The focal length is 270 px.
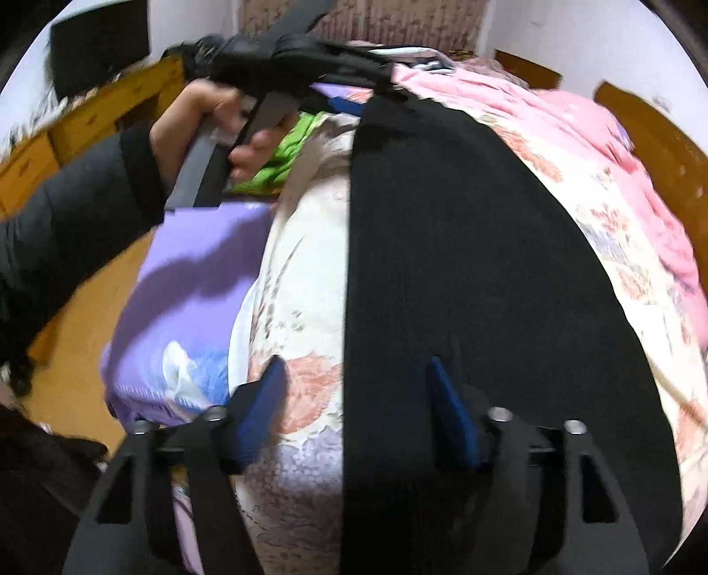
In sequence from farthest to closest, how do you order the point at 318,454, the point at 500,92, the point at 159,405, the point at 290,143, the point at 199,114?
the point at 500,92 → the point at 290,143 → the point at 159,405 → the point at 199,114 → the point at 318,454

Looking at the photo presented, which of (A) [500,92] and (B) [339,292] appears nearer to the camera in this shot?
(B) [339,292]

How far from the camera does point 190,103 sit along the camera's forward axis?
13.1 cm

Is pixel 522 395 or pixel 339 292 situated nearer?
pixel 522 395

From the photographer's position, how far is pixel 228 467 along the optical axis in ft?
0.183

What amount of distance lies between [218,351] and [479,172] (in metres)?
0.293

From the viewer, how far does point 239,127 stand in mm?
160

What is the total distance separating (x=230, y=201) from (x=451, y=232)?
0.995 feet

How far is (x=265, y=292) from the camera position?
0.554 feet

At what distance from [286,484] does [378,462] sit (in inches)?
1.84

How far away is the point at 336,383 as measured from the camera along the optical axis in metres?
0.131

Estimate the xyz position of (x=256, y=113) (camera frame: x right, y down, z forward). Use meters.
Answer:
(-0.073, -0.134, 0.163)

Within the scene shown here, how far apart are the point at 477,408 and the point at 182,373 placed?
25.6 centimetres

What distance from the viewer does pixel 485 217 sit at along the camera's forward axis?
18.4 centimetres

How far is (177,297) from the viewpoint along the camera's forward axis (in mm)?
260

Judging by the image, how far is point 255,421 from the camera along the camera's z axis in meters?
0.076

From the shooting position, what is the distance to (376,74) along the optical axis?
0.514ft

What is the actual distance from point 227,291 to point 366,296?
18.3 centimetres

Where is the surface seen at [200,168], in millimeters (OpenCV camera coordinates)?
(-111, -90, 159)

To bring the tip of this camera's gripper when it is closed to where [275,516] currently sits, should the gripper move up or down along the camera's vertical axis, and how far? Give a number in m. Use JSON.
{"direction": "down", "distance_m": 0.073}

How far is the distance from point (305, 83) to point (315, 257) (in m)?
0.134

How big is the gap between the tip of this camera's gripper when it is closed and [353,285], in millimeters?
49

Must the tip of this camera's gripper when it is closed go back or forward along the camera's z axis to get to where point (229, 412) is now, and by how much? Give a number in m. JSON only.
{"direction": "back", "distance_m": 0.055}

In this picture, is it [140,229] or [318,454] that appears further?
[140,229]

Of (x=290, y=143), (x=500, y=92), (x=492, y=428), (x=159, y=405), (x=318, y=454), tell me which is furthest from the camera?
(x=500, y=92)

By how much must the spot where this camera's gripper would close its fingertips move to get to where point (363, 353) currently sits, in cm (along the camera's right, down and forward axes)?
(0.3, -0.6, 0.6)

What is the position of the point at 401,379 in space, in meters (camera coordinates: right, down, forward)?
(0.023, 0.042, 0.127)
